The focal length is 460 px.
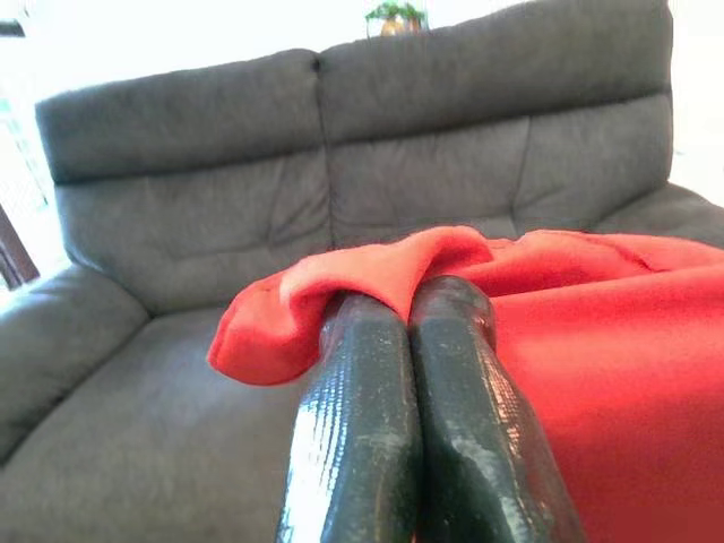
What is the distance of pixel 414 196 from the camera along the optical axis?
96.3 cm

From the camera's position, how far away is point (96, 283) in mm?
1027

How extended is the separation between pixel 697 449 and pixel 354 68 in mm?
960

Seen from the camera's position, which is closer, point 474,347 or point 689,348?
point 474,347

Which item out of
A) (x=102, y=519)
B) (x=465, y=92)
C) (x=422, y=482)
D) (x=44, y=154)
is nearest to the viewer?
(x=422, y=482)

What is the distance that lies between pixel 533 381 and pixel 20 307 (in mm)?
1093

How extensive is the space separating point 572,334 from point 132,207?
1.111 metres

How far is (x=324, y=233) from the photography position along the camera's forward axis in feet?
3.352

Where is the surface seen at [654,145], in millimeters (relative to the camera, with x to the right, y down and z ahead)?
(575, -249, 912)

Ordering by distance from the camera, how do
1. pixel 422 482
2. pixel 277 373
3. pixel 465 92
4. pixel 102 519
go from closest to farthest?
pixel 422 482 < pixel 277 373 < pixel 102 519 < pixel 465 92

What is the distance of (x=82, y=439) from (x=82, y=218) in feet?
1.848

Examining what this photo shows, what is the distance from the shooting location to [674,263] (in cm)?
11.6

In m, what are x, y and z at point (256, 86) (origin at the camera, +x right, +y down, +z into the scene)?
(-0.232, -0.384, 0.957)

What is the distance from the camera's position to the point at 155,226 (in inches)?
40.58

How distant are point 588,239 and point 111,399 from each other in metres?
0.848

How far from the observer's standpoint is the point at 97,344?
91.4 cm

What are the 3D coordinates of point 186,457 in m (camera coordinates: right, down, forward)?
(-0.257, 0.266, 0.647)

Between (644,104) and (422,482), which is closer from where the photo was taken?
(422,482)

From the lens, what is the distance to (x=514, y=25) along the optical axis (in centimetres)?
87.8

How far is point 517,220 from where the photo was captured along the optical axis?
0.950m

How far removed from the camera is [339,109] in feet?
3.151

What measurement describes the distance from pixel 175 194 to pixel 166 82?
237 millimetres
